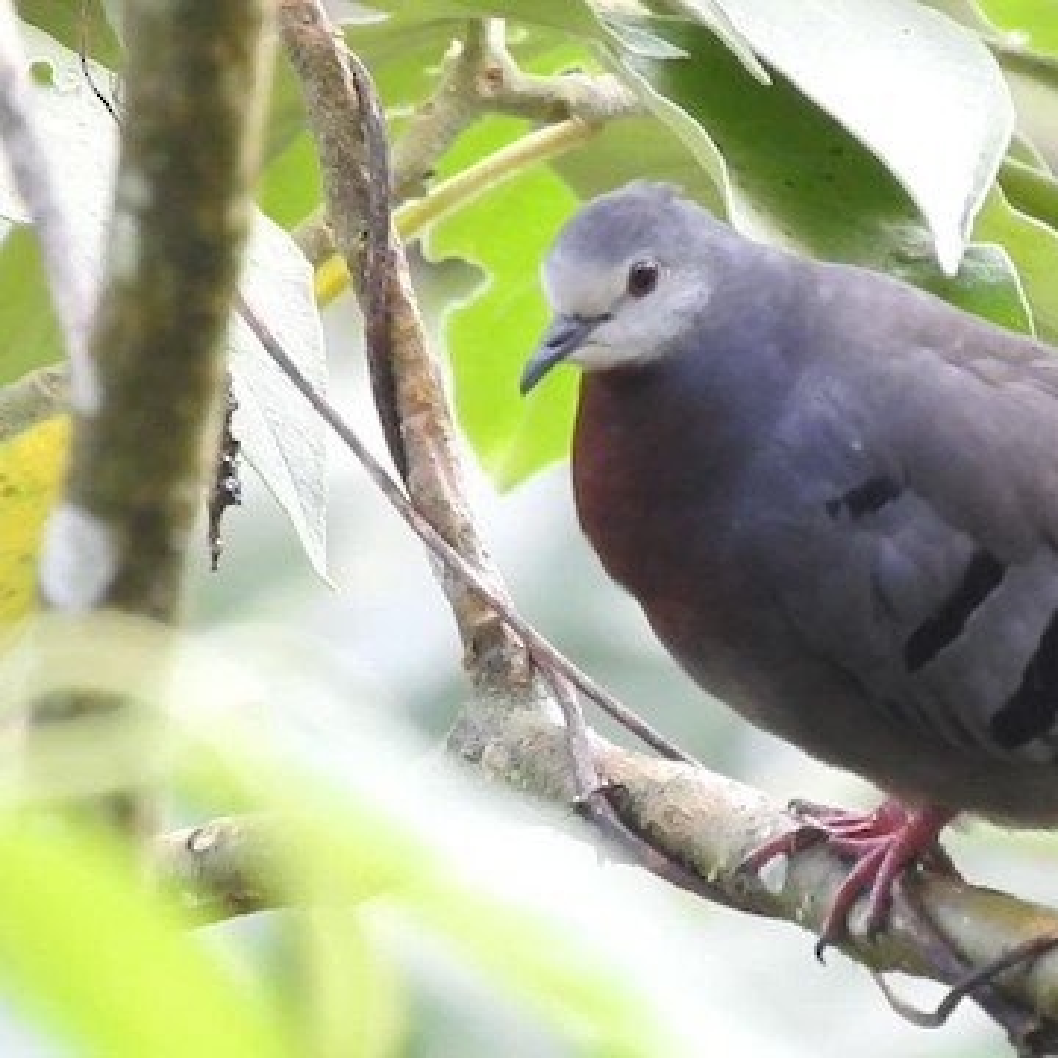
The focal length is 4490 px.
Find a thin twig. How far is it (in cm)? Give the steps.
Pixel: (448, 553)
Edge pixels: (236, 301), (671, 759)
Size in the image = √((671 - 236)² + (759 - 301)²) = 632 px
Physical size ≈ 9.7 cm
Depth = focal length · physical size / size in the image = 4490 · 9.7 / 632 = 68.9 cm
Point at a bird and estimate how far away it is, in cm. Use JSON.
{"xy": [936, 562], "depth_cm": 74.3}
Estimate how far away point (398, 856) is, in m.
0.368
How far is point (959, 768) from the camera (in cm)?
77.2
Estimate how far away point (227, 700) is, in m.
0.377
